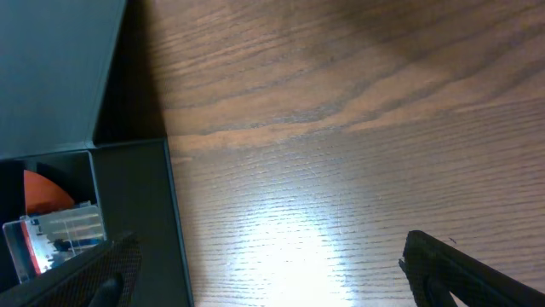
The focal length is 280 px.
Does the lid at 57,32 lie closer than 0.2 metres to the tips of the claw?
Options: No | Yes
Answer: No
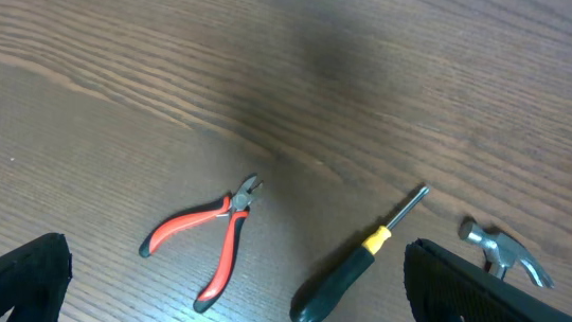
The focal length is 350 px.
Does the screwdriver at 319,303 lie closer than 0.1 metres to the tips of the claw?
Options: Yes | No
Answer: No
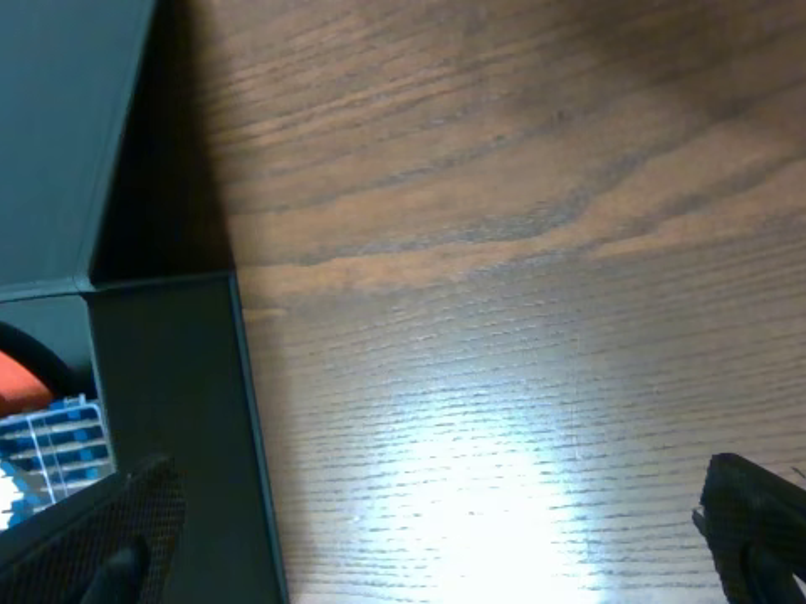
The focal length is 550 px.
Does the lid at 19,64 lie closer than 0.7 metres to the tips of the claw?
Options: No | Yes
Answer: Yes
